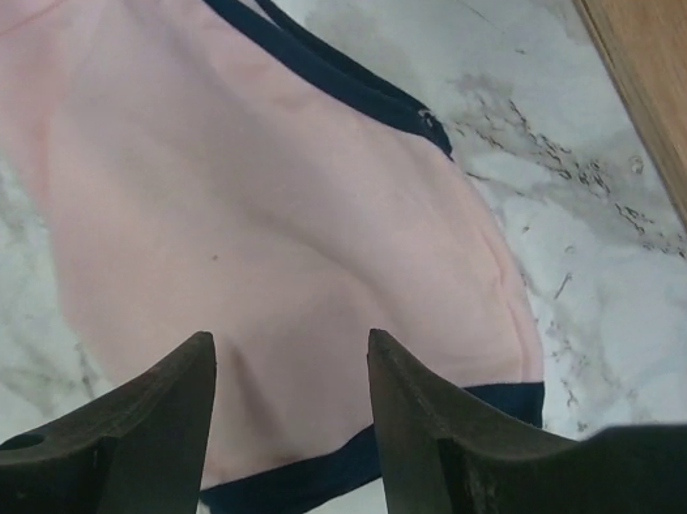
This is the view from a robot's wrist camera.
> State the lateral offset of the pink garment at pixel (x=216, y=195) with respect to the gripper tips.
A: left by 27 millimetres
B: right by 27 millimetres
A: left by 27 millimetres
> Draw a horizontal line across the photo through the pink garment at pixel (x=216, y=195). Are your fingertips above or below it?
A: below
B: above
A: below
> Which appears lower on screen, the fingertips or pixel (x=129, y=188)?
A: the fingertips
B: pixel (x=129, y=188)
A: the fingertips
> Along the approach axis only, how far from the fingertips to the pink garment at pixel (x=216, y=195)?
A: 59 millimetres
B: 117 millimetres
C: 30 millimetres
A: 59 millimetres
